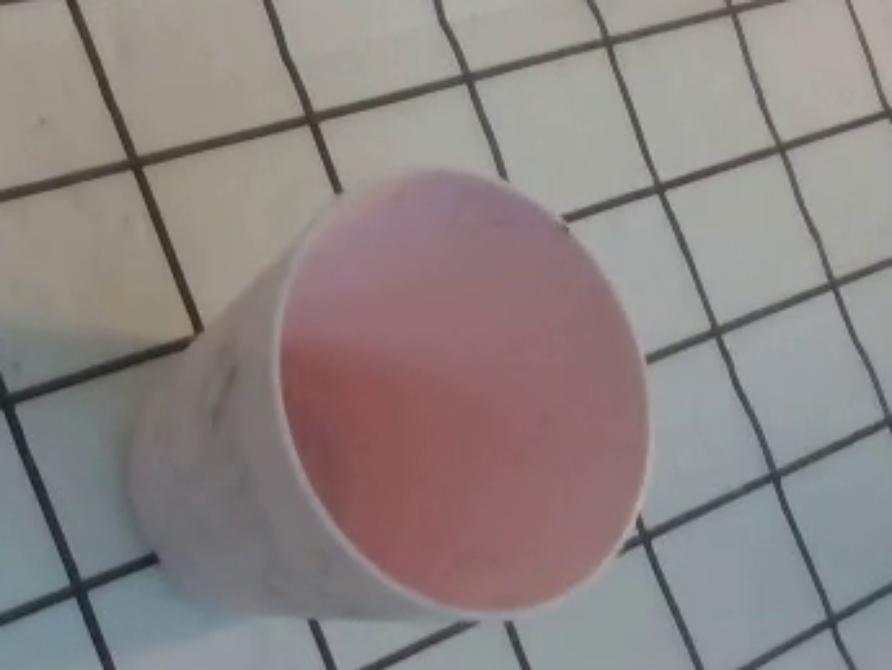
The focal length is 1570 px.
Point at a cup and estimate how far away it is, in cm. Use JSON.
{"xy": [404, 433], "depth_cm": 34.6}
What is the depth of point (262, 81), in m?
0.38
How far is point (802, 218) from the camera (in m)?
0.47
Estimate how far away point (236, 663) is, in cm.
35.1
